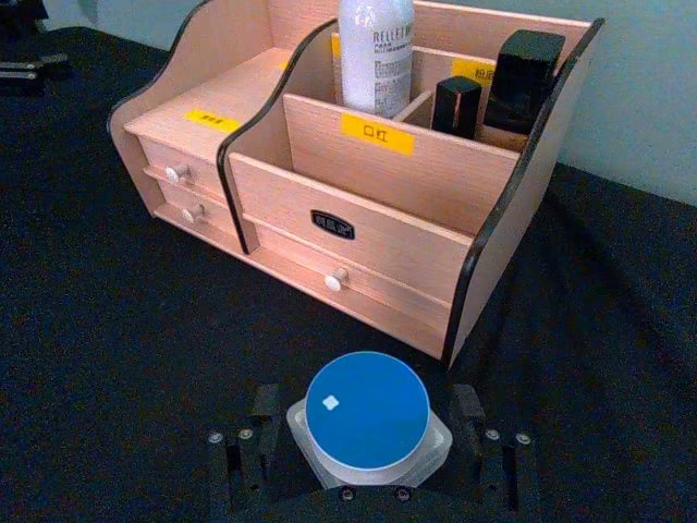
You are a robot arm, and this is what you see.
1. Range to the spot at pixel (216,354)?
271 millimetres
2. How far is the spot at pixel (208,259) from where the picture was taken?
330 millimetres
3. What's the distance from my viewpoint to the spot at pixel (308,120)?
284 millimetres
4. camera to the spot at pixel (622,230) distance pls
319 millimetres
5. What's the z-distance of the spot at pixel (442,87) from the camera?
243 millimetres
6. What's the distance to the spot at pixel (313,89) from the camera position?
309 millimetres
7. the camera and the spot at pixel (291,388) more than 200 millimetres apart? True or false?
true
